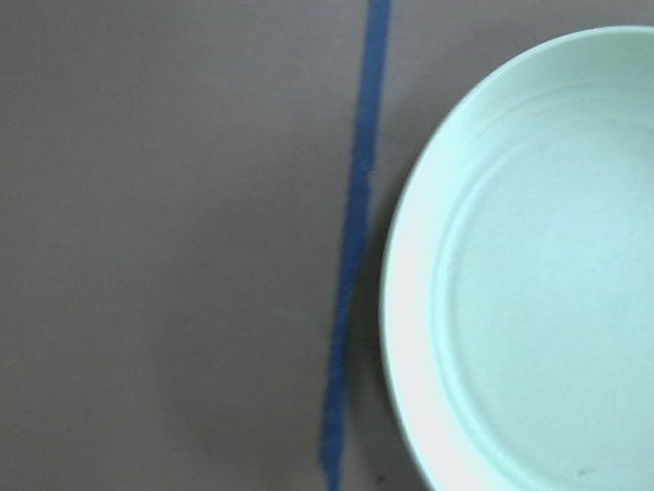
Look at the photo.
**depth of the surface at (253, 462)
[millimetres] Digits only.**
249

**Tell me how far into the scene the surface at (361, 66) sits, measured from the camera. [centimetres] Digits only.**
27.2

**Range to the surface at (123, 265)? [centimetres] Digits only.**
24.7

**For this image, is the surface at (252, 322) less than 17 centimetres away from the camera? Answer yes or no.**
no

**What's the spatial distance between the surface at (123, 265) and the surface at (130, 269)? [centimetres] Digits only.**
0.3

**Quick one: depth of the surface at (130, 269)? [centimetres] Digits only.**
24.7

